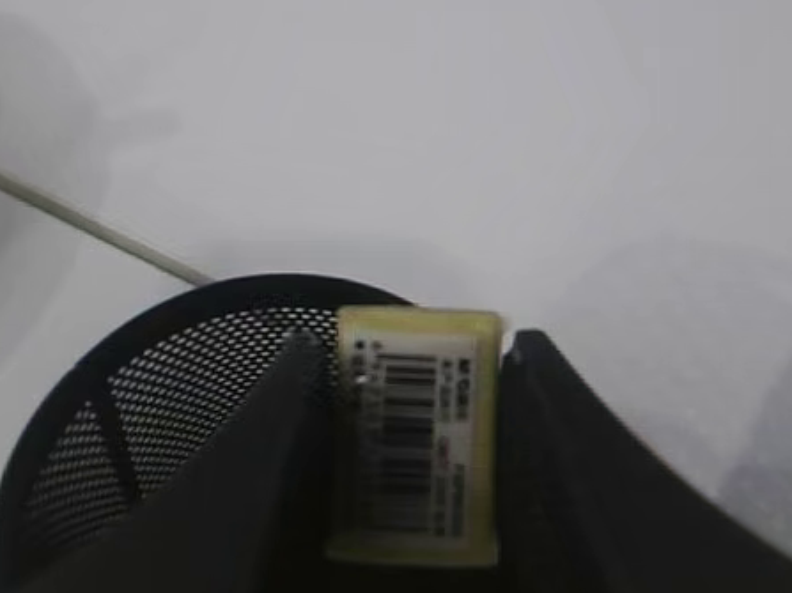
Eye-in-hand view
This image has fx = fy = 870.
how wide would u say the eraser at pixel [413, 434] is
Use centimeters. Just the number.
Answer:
1.8
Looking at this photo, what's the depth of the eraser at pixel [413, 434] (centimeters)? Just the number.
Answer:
10.8
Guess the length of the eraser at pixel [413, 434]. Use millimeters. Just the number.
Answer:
31
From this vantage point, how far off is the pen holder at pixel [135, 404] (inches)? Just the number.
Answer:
6.2
